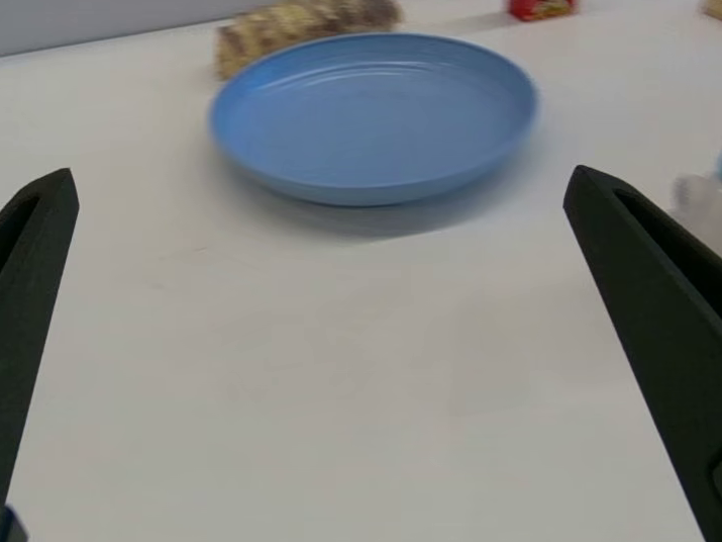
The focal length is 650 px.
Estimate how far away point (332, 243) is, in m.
0.335
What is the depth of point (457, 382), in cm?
25.6
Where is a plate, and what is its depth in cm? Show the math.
Pixel: (368, 118)
Edge pixels: (210, 119), (533, 119)
Span in pixels = 533 - 210 = 323 px
True span ~ 19.2 cm
Distance from the camera = focal length * true span / span in pixels = 650 * 19.2 / 323 = 38.6 cm
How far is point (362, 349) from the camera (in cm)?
27.6
